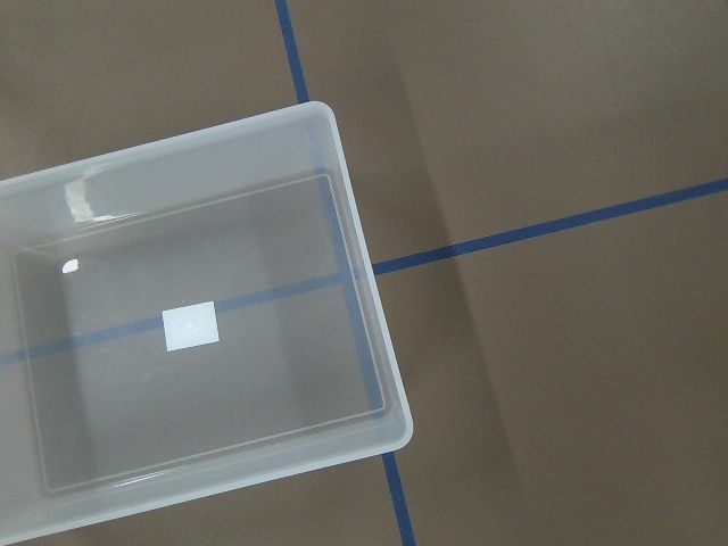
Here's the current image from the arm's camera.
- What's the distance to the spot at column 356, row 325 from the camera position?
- About 447 millimetres.
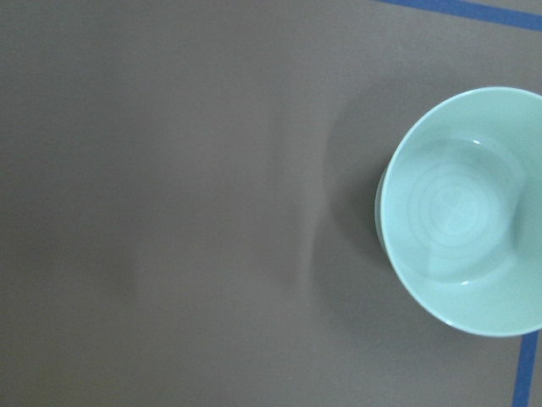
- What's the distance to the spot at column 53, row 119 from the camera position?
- About 228 millimetres.
